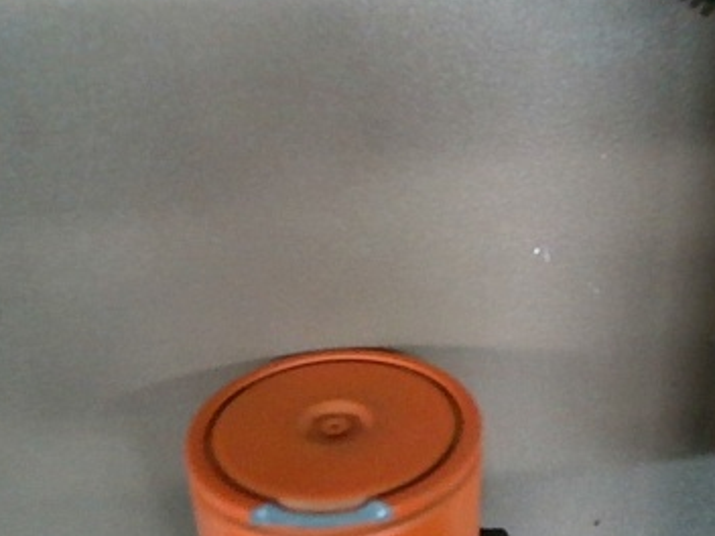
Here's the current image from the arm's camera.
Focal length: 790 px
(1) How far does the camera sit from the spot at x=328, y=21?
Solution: That's 11.9 cm.
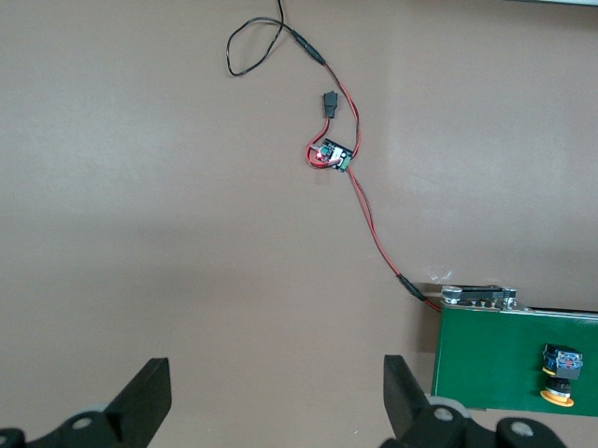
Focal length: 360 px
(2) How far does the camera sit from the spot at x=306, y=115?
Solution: That's 55.7 cm.
